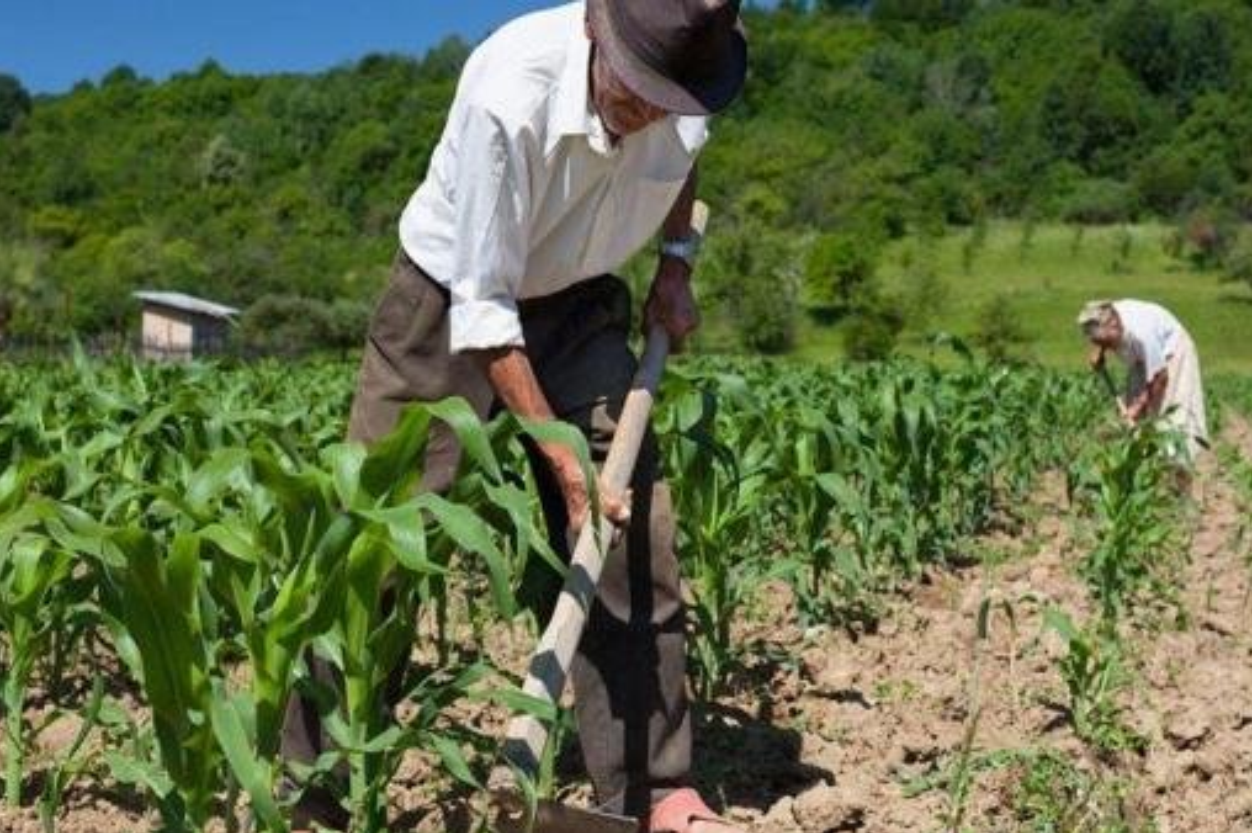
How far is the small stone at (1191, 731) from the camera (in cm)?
348.0
